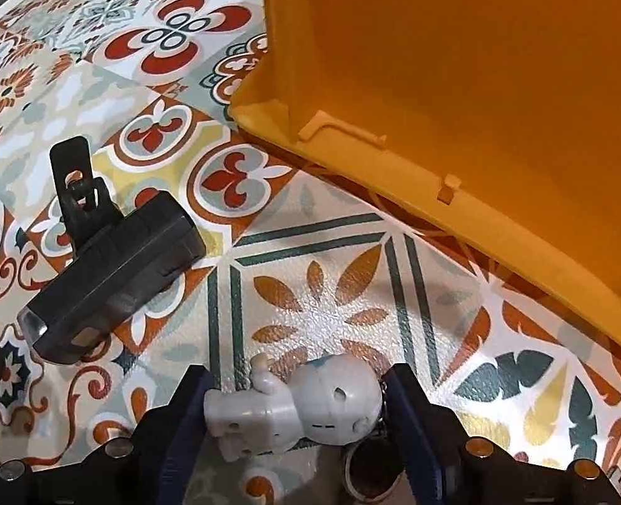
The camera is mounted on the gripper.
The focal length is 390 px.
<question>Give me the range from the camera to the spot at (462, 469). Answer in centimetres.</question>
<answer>6.8 centimetres</answer>
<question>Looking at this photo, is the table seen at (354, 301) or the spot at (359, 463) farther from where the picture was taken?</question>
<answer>the table seen at (354, 301)</answer>
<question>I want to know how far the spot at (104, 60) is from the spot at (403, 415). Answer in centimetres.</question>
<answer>25.4 centimetres</answer>
